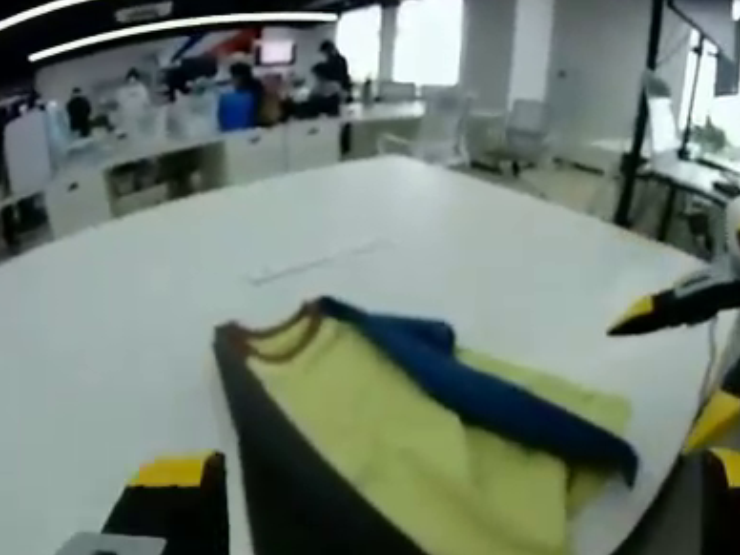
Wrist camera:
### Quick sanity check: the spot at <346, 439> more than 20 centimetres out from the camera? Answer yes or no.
yes

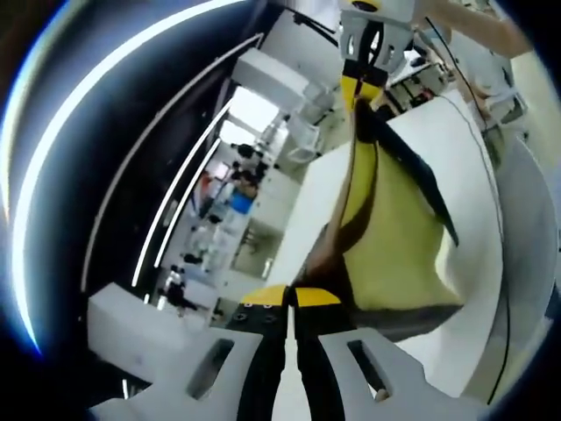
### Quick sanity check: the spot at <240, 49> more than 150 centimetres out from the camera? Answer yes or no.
yes

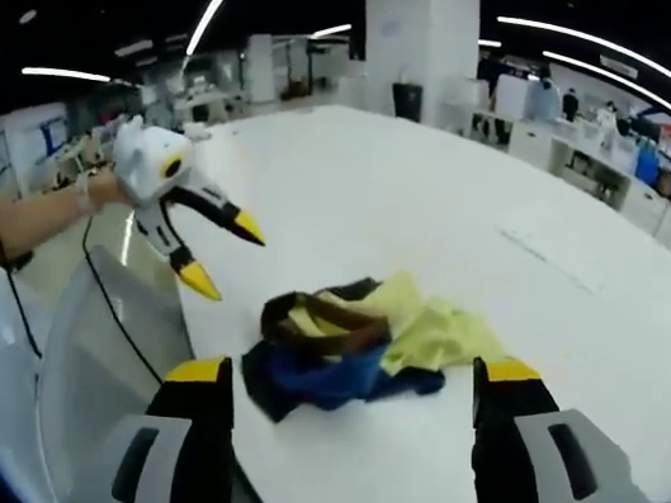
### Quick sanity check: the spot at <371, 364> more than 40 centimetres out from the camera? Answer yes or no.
no

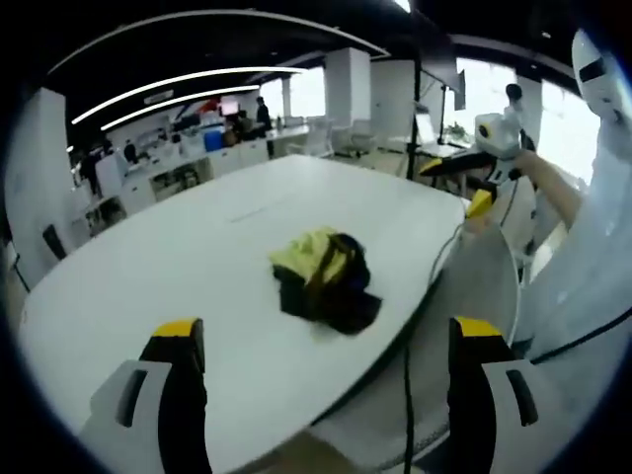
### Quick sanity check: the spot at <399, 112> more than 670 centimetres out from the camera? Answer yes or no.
no

